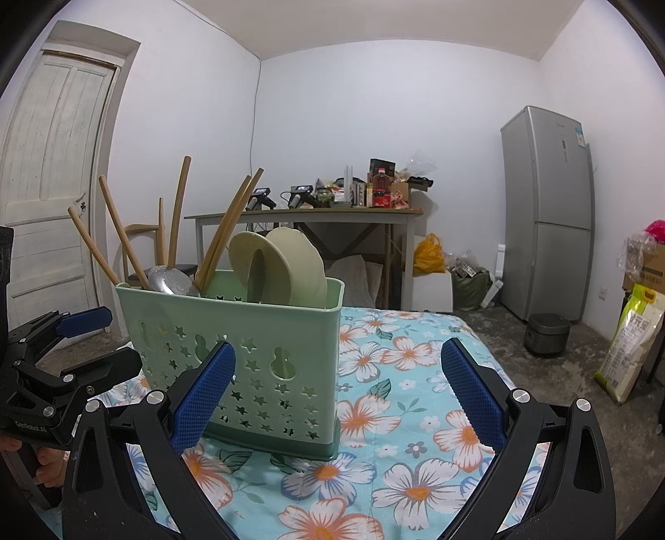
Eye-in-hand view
How far does the camera sit from pixel (478, 312) in feet? Roughly is fine. Tell me briefly.
=> From the lens, pixel (478, 312) is about 6 feet away.
How far does the camera sit from pixel (474, 74) in feet? Roughly is fine. Tell me briefly.
=> From the lens, pixel (474, 74) is about 6 feet away.
How far does the camera sit from pixel (248, 66) in feet? Roughly is fine. Tell me briefly.
=> From the lens, pixel (248, 66) is about 7 feet away.
